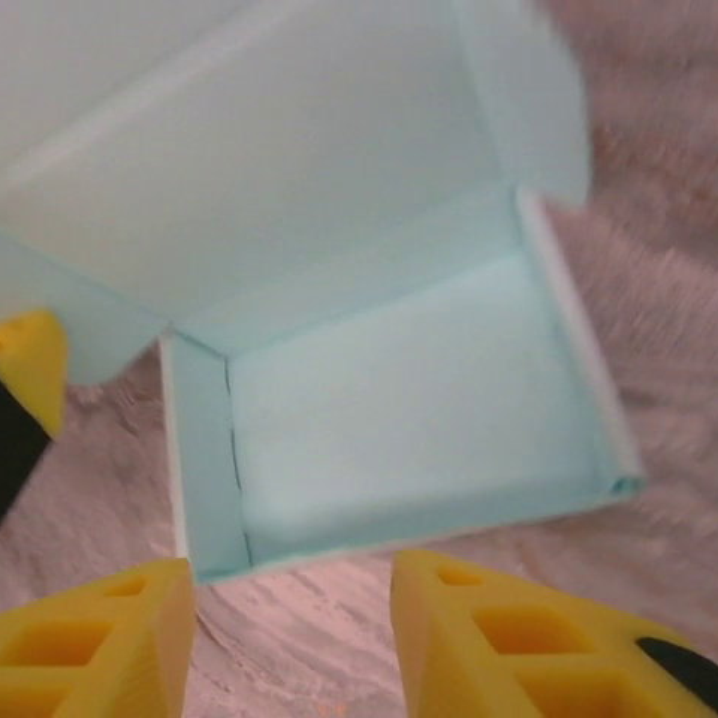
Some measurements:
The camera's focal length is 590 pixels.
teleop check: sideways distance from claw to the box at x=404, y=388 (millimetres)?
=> Right 47 mm.
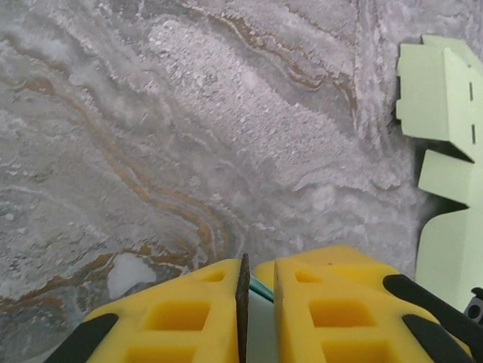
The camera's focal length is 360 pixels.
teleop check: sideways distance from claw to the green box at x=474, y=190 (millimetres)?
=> Right 188 mm.
